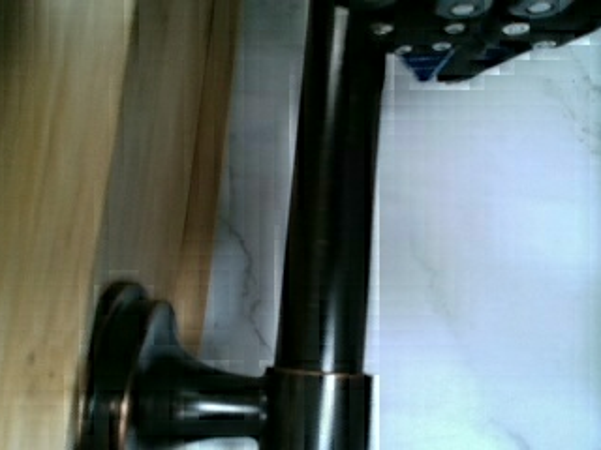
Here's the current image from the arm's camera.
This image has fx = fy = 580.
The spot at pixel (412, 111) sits 241 mm from the camera.
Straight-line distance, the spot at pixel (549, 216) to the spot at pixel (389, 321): 79 mm.
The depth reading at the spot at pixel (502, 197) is 235 mm.
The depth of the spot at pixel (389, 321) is 226 mm.
